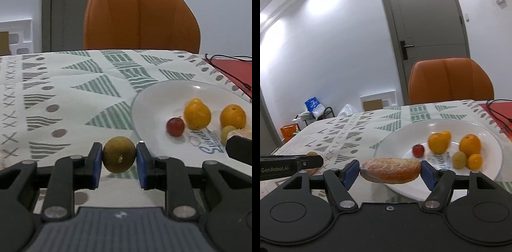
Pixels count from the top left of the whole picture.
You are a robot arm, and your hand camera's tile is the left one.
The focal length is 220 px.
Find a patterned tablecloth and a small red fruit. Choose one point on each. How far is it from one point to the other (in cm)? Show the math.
Patterned tablecloth: at (4, 90), depth ≈ 31.4 cm
Small red fruit: at (175, 126), depth ≈ 26.8 cm
Gap in the image plane ≈ 25.7 cm
Depth gap = 31.4 - 26.8 = 4.6 cm
Distance = √(gap in the image plane² + depth gap²) = √(25.7² + 4.6²) = 26.1 cm
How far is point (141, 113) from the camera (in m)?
0.265
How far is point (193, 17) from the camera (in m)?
0.791
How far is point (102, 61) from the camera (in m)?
0.442
